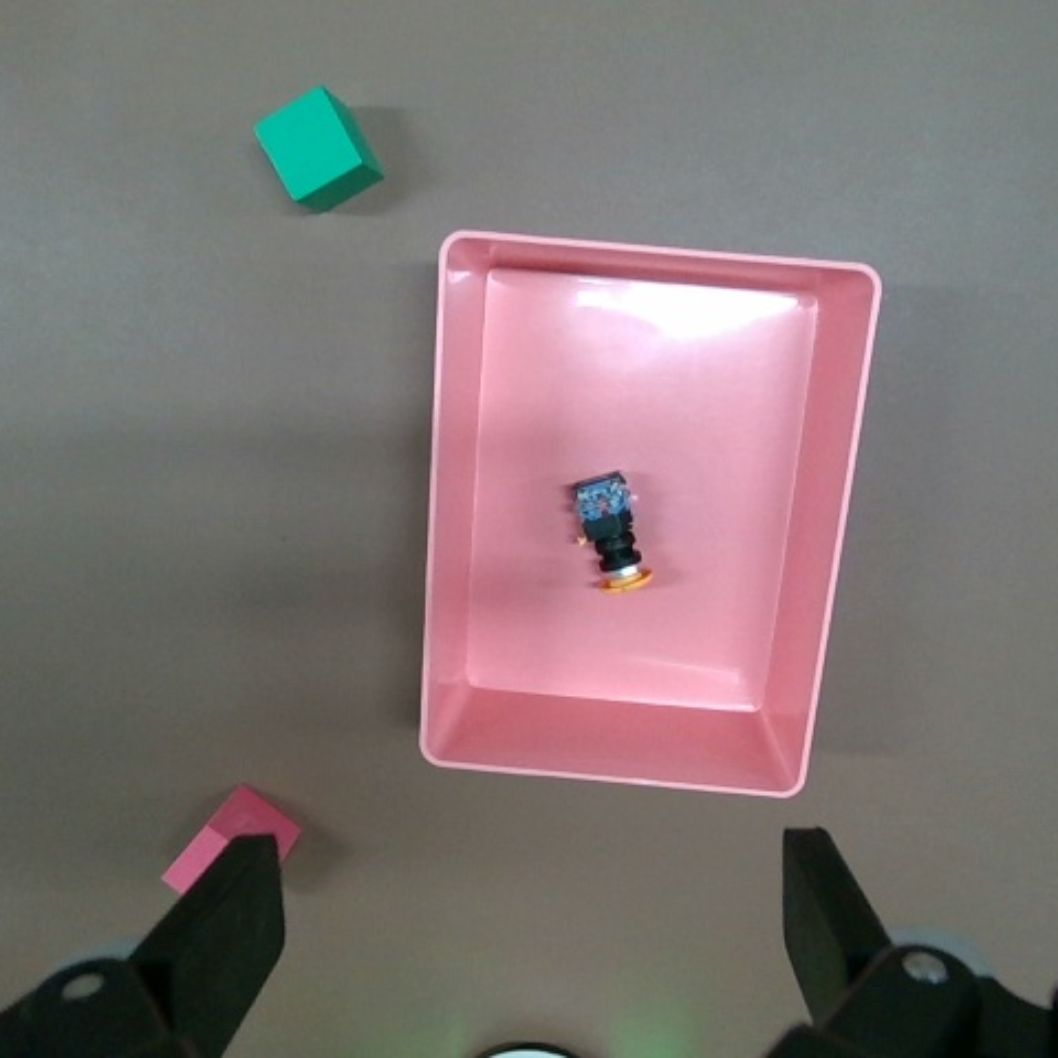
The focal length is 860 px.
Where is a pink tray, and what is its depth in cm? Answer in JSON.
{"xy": [695, 373], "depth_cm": 56.9}
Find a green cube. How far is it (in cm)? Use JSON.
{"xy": [316, 148], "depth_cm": 50.3}
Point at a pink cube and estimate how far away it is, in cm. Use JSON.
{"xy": [243, 814], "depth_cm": 63.8}
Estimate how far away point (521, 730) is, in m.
0.576
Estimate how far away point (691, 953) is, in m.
0.675
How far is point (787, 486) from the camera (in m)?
0.583
